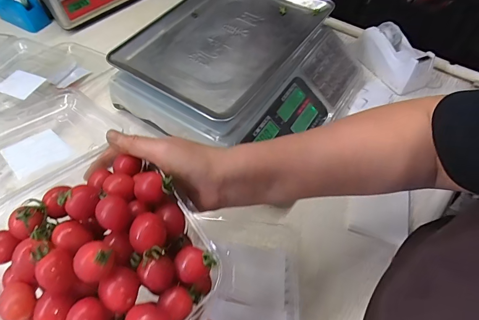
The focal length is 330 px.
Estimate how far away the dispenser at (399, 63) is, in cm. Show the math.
Opposite edges: (362, 32), (427, 82)
Physical span ~ 15.6 cm
Apparent span = sqrt((427 - 362)**2 + (82 - 32)**2) = 82 px
Distance = focal length * physical span / apparent span = 330 * 15.6 / 82 = 62.8 cm
